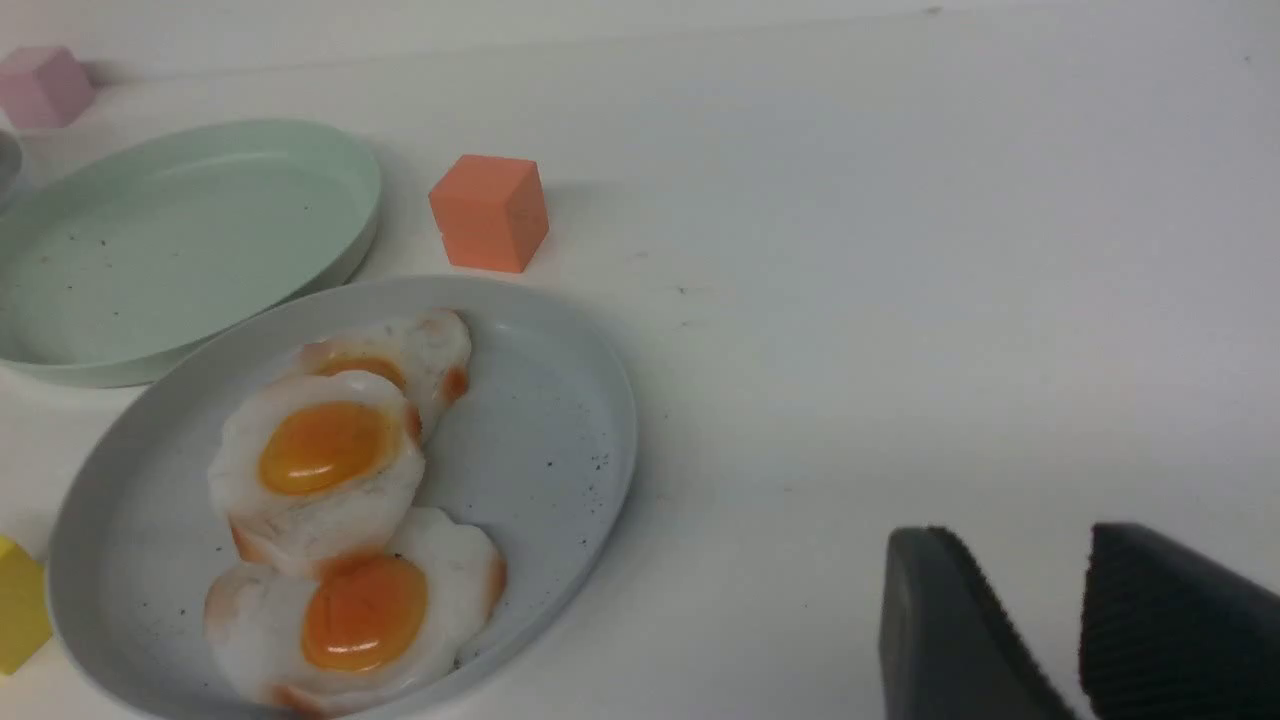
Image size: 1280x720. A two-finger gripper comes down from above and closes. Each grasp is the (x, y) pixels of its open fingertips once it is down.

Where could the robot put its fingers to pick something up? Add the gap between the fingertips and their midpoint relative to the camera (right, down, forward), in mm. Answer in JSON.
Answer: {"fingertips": [[424, 219], [577, 240]], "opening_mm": 76, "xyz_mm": [-71, -65, 400]}

